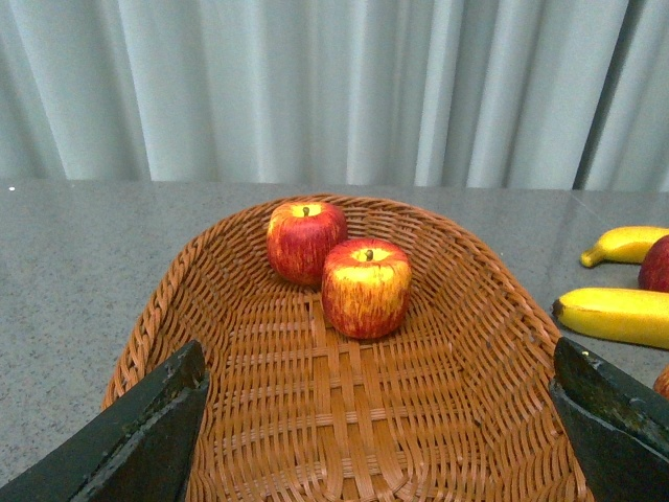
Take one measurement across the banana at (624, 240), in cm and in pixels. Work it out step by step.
Actual span ≈ 3.7 cm
Endpoints: (623, 227), (626, 262)
Apparent span = √((626 − 623)² + (262 − 227)²) = 35 px
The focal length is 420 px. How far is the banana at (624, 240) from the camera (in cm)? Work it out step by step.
Distance = focal length × actual span / apparent span = 420 × 3.7 / 35 = 44.4 cm
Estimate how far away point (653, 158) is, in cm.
62.5
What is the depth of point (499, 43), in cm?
54.4
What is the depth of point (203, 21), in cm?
55.5
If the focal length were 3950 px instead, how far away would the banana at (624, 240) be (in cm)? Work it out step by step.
Distance = focal length × actual span / apparent span = 3950 × 3.7 / 35 = 417.6 cm
